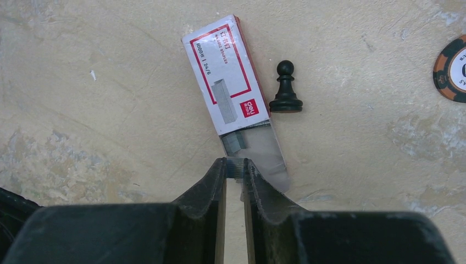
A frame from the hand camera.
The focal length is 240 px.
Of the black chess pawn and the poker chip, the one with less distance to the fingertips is the black chess pawn.
